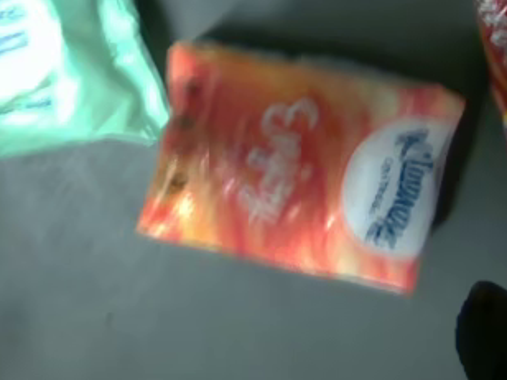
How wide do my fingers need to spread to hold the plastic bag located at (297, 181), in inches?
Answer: Around 2.8 inches across.
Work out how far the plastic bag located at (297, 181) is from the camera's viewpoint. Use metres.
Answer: Approximately 0.138 metres.
